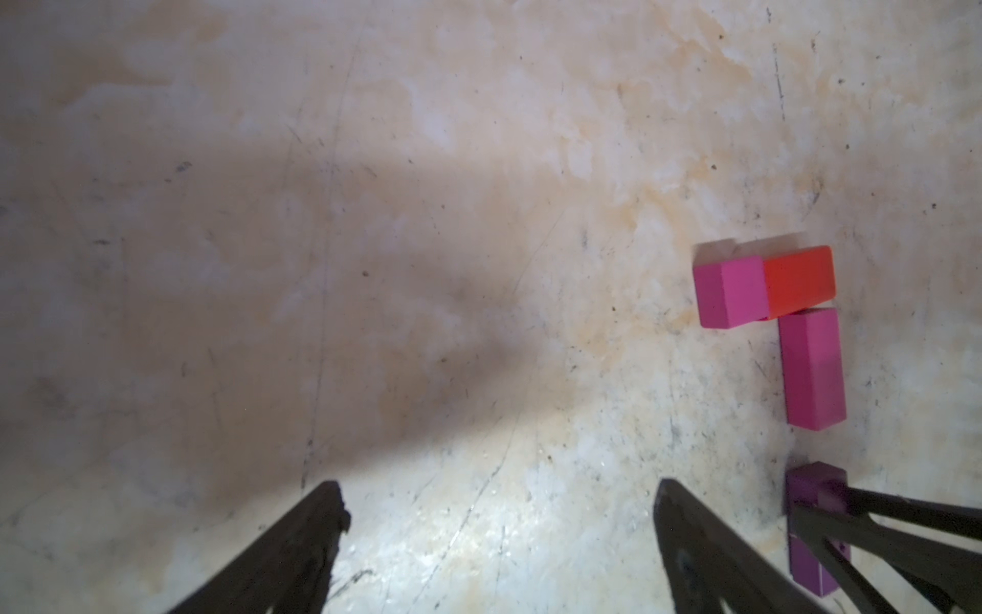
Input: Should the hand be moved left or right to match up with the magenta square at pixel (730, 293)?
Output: right
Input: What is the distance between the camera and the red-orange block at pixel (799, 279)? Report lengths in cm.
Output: 18.2
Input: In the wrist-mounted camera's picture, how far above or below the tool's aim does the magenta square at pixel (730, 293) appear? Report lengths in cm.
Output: 1.9 up
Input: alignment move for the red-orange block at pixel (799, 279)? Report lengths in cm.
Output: 16.1 to the right, 1.7 up
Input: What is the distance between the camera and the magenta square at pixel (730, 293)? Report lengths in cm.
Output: 16.3
